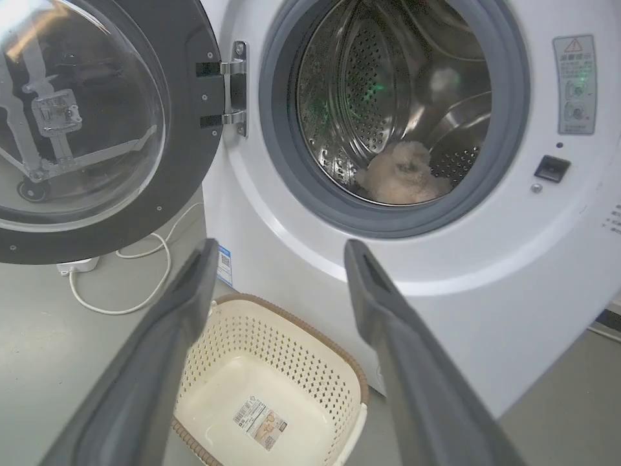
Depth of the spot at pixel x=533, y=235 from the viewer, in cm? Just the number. 35.0
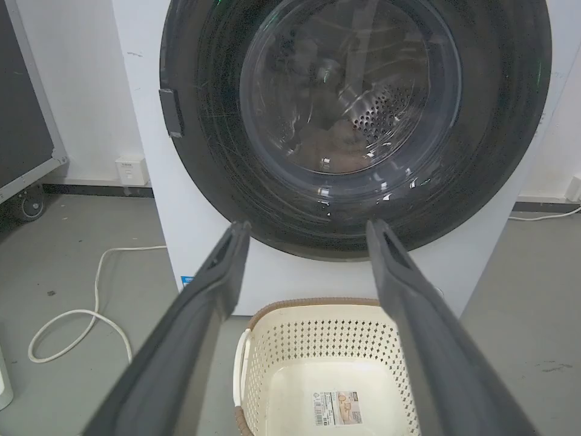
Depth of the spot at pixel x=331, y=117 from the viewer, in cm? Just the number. 45.3
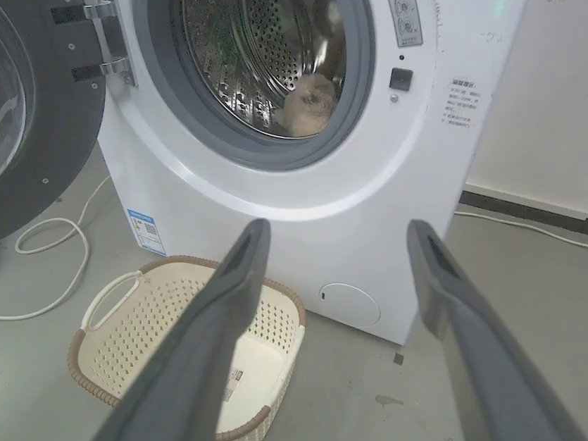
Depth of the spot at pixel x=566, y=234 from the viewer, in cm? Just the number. 84.9
